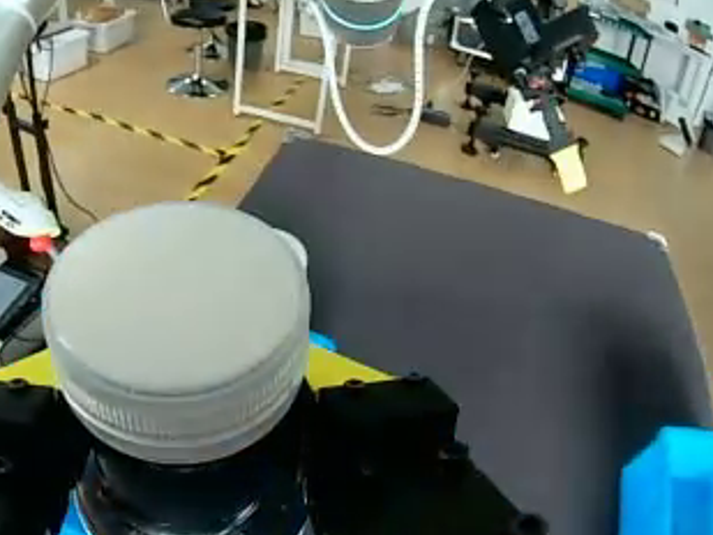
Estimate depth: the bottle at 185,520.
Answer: 8.5 centimeters.
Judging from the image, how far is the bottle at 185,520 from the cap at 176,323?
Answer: 4.7 centimeters.
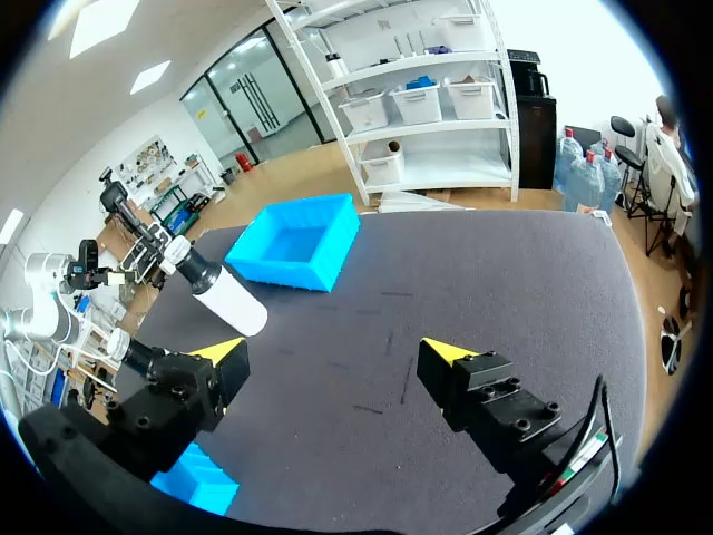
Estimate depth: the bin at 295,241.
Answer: 49.5 centimeters.
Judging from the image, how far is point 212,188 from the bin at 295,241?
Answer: 495.1 centimeters.
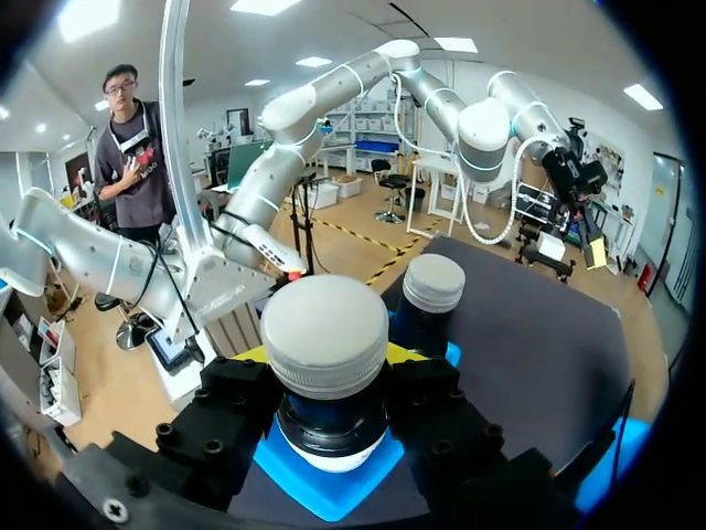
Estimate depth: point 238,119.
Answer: 487.6 centimeters.
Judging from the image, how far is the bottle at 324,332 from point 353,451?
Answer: 6.9 centimeters.
